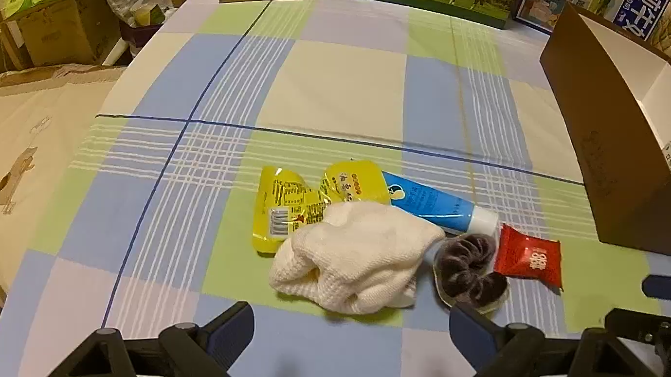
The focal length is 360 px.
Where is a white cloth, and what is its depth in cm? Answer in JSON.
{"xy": [355, 263], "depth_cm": 20.7}
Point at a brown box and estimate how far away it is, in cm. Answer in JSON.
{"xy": [625, 100], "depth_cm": 28.3}
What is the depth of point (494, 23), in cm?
52.5
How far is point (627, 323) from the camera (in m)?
0.18
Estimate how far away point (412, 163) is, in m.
0.34
